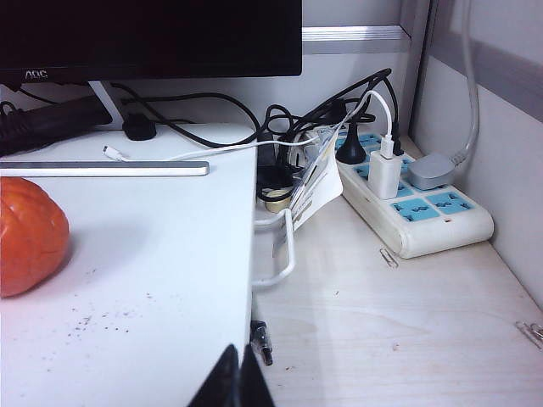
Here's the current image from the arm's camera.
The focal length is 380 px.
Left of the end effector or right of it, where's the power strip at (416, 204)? right
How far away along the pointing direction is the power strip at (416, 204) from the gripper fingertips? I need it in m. 0.265
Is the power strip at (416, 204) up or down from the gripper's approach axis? down
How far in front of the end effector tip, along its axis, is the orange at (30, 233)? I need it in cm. 12.2
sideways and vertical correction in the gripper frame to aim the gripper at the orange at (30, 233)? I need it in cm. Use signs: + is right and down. -14.0, 5.5
